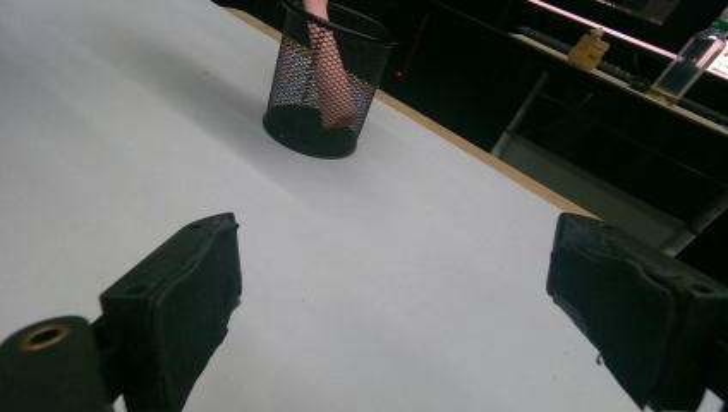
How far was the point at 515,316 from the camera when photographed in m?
0.230

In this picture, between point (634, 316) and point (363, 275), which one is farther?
point (363, 275)

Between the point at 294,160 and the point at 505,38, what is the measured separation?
96.4 centimetres

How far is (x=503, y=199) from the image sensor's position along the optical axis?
1.175 feet

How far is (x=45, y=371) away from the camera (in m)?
0.049

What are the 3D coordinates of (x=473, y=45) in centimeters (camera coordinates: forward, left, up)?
(163.0, -48.1, 70.3)

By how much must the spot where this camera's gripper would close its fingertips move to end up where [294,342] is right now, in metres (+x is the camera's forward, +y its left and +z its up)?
(0.053, 0.039, -0.054)

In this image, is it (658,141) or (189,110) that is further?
(658,141)

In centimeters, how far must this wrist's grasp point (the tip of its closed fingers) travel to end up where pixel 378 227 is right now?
14.2

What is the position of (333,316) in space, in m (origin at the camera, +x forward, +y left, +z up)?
(0.183, 0.014, -0.054)

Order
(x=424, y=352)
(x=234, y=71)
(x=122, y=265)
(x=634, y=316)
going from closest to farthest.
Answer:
1. (x=634, y=316)
2. (x=122, y=265)
3. (x=424, y=352)
4. (x=234, y=71)

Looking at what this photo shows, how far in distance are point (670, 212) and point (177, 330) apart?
1.845 m

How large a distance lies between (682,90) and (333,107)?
1.216 meters

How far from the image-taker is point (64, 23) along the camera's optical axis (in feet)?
1.082

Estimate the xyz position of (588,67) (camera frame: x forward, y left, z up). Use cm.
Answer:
(110.0, -66.7, 41.0)

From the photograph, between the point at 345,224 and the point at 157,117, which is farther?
the point at 157,117

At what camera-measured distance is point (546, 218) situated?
14.07 inches

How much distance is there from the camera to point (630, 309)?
70 mm

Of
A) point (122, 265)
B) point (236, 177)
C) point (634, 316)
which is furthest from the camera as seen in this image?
point (236, 177)

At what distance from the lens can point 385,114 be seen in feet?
1.436

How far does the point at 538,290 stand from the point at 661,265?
20.8 centimetres

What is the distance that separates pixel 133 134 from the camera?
9.46 inches

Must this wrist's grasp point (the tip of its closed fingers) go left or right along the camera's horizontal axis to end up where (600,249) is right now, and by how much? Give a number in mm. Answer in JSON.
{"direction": "right", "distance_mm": 41}

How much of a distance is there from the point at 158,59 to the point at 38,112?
0.460 feet

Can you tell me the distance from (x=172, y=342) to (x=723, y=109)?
5.743 ft

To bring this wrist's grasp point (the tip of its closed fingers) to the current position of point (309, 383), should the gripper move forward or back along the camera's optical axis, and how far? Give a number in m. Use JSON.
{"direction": "forward", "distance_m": 0.040}

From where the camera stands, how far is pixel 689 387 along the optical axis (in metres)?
0.063
